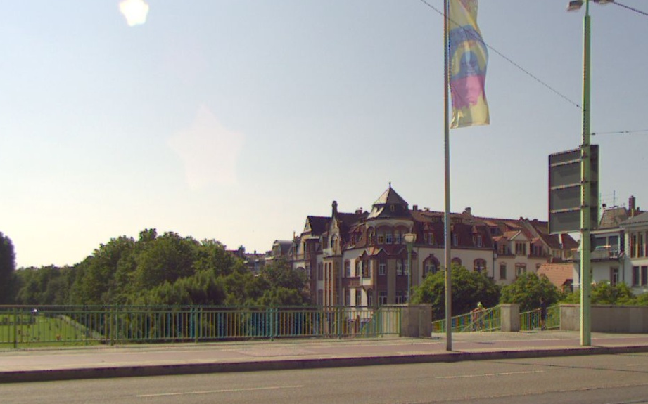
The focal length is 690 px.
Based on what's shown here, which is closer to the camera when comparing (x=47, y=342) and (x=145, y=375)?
(x=145, y=375)

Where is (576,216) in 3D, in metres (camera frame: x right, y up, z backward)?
(7.94, -0.47, -21.85)

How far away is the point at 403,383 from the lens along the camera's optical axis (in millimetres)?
11404

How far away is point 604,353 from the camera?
706 inches

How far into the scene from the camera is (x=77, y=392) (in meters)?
10.2

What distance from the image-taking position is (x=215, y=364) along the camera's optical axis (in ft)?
48.3

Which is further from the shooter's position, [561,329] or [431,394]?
[561,329]

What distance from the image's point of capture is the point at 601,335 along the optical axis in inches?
931

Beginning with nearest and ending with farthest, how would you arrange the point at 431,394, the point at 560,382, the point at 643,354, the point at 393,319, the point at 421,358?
the point at 431,394, the point at 560,382, the point at 421,358, the point at 643,354, the point at 393,319

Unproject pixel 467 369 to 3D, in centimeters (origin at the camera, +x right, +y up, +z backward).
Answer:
(293, -329, -1381)

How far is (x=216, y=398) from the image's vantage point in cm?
973

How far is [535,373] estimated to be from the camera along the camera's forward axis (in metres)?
13.1

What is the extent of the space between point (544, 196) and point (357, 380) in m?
13.9

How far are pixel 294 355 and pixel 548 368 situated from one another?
18.4 feet

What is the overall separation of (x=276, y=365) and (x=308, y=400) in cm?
572

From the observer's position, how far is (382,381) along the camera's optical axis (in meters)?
12.0

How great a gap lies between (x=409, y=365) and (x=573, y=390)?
527 centimetres

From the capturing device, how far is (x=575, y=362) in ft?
50.9

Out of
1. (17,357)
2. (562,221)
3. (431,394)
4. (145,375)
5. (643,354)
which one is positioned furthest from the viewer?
(562,221)

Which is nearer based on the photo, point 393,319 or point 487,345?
point 487,345

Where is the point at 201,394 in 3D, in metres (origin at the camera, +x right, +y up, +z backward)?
(-1.83, -2.77, -10.15)

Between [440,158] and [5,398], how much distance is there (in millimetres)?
12855

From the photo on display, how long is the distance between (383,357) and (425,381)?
5.18 m
